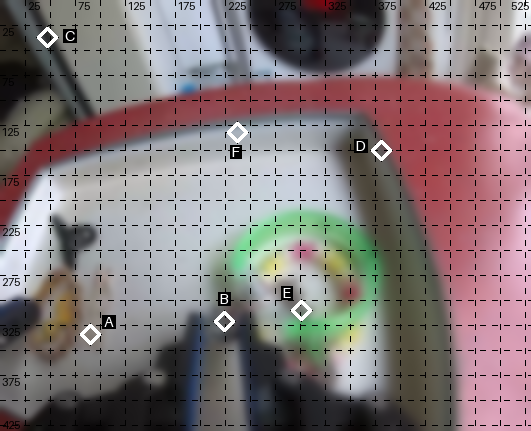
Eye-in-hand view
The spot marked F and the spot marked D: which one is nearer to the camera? the spot marked D
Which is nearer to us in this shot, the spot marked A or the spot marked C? the spot marked A
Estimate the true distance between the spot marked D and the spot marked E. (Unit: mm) 113 mm
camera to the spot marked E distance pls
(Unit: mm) 136 mm
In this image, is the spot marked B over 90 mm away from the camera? yes
